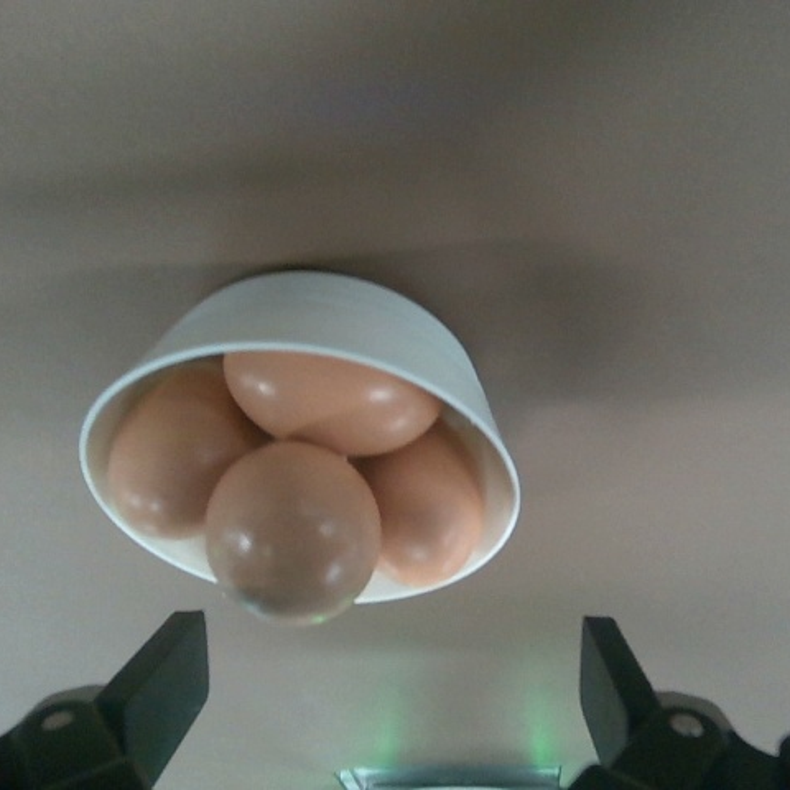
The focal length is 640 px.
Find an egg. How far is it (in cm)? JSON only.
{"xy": [336, 404], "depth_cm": 15.7}
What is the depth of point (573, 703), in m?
0.425
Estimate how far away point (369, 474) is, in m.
0.185
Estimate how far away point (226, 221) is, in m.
0.168
